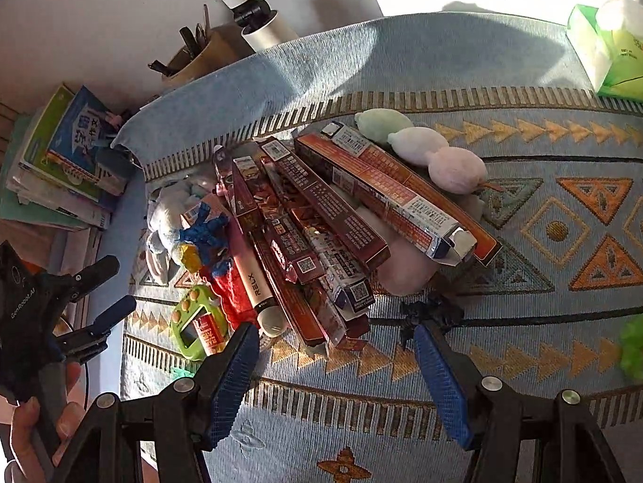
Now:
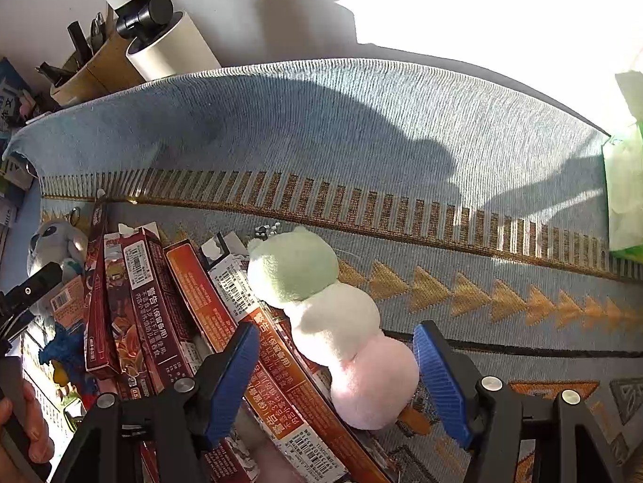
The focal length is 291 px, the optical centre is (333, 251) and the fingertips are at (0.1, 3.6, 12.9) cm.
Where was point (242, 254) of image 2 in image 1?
[352, 123]
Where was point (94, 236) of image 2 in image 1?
[223, 164]
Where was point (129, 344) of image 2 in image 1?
[270, 203]
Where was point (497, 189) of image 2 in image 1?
[501, 74]
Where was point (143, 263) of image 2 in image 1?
[280, 148]
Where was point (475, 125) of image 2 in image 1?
[472, 40]
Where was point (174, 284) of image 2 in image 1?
[304, 156]
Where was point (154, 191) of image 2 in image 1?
[270, 128]
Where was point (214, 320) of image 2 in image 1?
[342, 157]
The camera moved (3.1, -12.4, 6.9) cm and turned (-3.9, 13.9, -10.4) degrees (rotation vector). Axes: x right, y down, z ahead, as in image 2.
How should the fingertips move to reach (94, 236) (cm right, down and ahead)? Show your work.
Same point in image 1: (223, 164)
Lens distortion: too large to triangulate
Depth ≈ 17.5 cm
Right of the camera ≈ -19.2 cm
Down from the camera ≈ -1.2 cm
From the fingertips = (right, down, depth) − fingertips = (-19.2, -1.2, 17.5) − (0.1, 3.6, 12.9) = (-19.3, -4.8, 4.6) cm
Between the fingers? no
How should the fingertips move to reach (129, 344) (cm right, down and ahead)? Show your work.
Same point in image 1: (270, 203)
Lens distortion: too large to triangulate
Depth ≈ 13.9 cm
Right of the camera ≈ -12.4 cm
Down from the camera ≈ 5.7 cm
From the fingertips = (right, down, depth) − fingertips = (-12.4, 5.7, 13.9) − (0.1, 3.6, 12.9) = (-12.5, 2.1, 1.0) cm
Between the fingers? no
